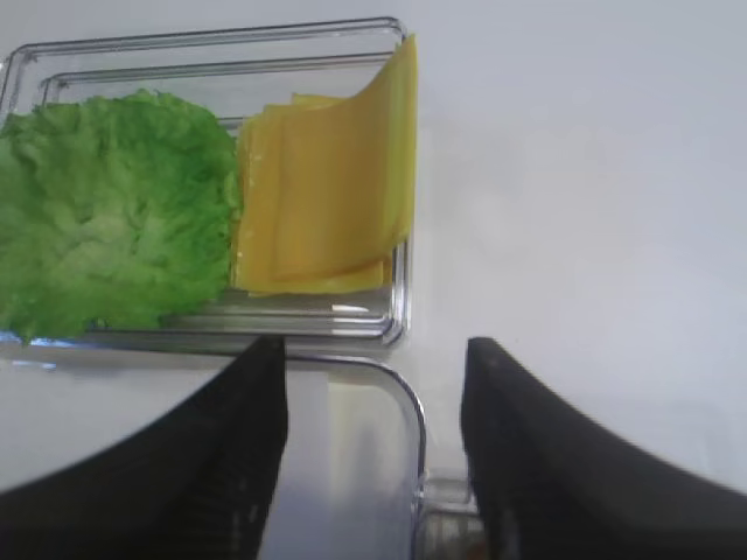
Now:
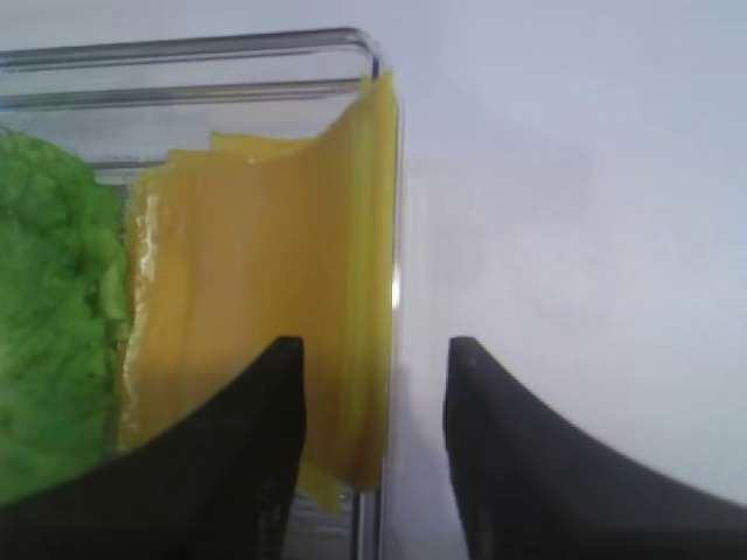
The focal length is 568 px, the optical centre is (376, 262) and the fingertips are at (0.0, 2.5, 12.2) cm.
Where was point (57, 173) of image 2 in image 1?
[191, 118]
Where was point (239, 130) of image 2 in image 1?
[310, 91]
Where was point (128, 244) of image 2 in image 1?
[240, 161]
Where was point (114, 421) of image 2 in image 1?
[232, 270]
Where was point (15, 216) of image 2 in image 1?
[165, 144]
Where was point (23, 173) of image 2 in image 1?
[169, 119]
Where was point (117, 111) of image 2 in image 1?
[230, 77]
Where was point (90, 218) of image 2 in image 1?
[215, 146]
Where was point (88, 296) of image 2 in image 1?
[216, 188]
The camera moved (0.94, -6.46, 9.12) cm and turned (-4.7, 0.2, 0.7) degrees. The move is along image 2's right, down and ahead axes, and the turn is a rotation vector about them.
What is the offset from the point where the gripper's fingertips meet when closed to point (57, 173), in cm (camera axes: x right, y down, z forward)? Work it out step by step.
Same point in image 1: (191, 118)
Lens distortion: small
Without the rotation = (191, 118) rotated by (4.7, -0.2, -0.7) degrees = (182, 69)
Parallax in x = 182 - 57 = 125 px
Pixels from centre = 182 - 376 = -194 px
Depth = (focal length * move right - pixels from centre * move ahead) / parallax = (568 * 0.94 - (-194) * 9.12) / 125 = (533.92 - (-1769.28)) / 125 = 2303.2 / 125 = 18.4 cm
Right of the camera = (x - centre x) * depth / focal length = (57 - 376) * 18.4 / 568 = -10.3 cm
Down from the camera = (y - centre y) * depth / focal length = (173 - 262) * 18.4 / 568 = -2.9 cm
From the fingertips = (right, down, depth) - fingertips = (-10.3, -2.9, 18.4) - (0.0, 2.5, 12.2) = (-10.3, -5.4, 6.2) cm
If I closed now, would that point be between the fingertips? no
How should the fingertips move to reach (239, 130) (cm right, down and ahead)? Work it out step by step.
Same point in image 1: (310, 91)
Lens distortion: small
Without the rotation = (310, 91) rotated by (4.7, -0.2, -0.7) degrees = (304, 40)
Parallax in y = 40 - 130 = -90 px
Pixels from centre = 40 - 262 = -222 px
Depth = (focal length * move down - pixels from centre * move ahead) / parallax = (568 * (-6.46) - (-222) * 9.12) / (-90) = (-3669.28 - (-2024.64)) / (-90) = -1644.64 / (-90) = 18.3 cm
Right of the camera = (x - centre x) * depth / focal length = (239 - 376) * 18.3 / 568 = -4.4 cm
Down from the camera = (y - centre y) * depth / focal length = (130 - 262) * 18.3 / 568 = -4.3 cm
From the fingertips = (right, down, depth) - fingertips = (-4.4, -4.3, 18.3) - (0.0, 2.5, 12.2) = (-4.4, -6.8, 6.1) cm
If I closed now, would that point be between the fingertips? no
